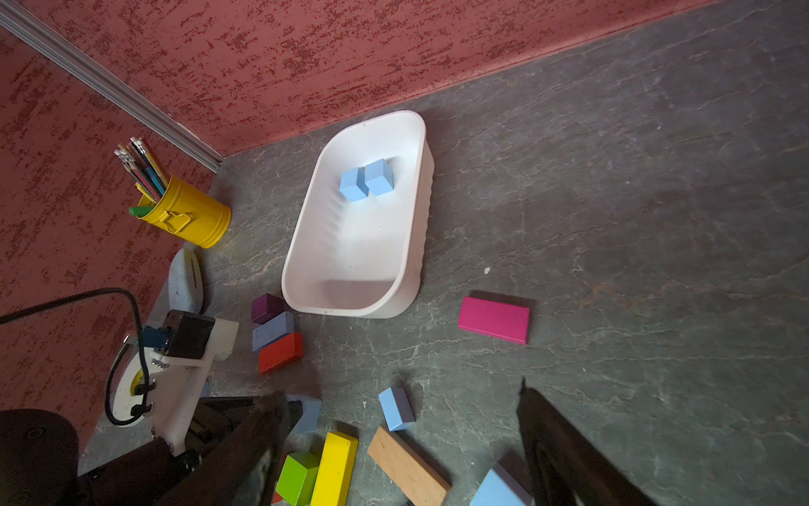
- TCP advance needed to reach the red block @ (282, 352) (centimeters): 20.0
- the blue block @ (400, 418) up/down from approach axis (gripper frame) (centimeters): down: 14.7
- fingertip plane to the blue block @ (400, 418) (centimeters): 9.7
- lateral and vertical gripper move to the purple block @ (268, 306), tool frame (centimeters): left: 17.9, down: 14.9
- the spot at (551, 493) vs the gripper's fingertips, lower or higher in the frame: lower
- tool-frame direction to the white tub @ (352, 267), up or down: down
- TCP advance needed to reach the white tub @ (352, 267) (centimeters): 26.1
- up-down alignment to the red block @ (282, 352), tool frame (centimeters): down: 18.0
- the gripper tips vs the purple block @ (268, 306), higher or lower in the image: lower
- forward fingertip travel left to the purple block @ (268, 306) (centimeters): 24.5
